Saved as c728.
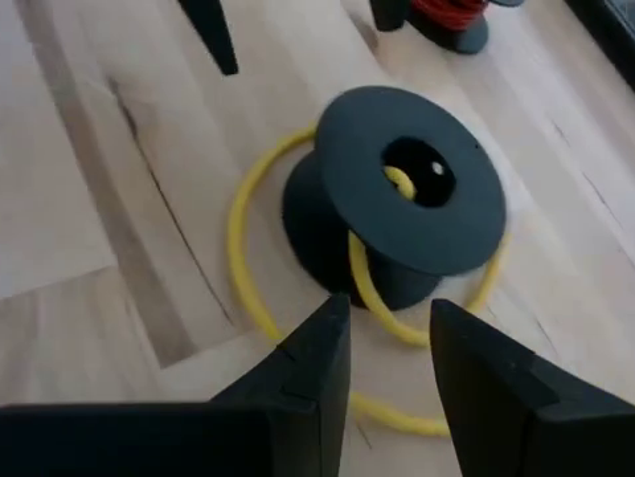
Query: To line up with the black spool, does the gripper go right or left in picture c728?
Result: right
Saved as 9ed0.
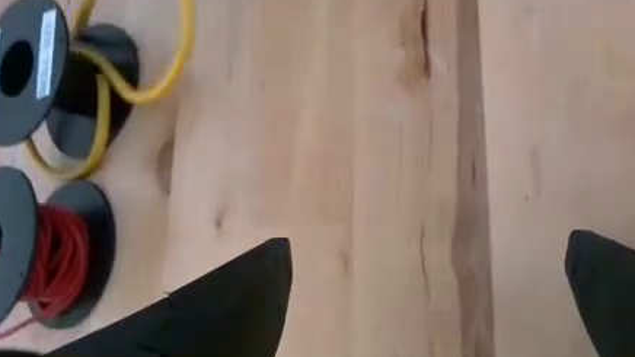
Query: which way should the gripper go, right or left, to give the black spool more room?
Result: right
